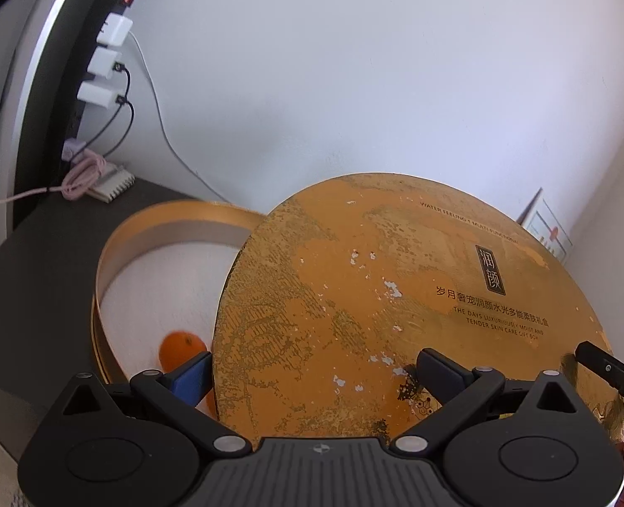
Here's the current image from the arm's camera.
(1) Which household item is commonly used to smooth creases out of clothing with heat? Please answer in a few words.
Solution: A clothes iron
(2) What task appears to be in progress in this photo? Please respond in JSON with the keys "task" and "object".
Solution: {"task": "removing or replacing a lid", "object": "round container"}
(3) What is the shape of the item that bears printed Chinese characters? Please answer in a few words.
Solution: Round and flat
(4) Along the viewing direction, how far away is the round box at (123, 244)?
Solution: 283mm
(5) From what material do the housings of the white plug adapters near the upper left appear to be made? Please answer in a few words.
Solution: White plastic
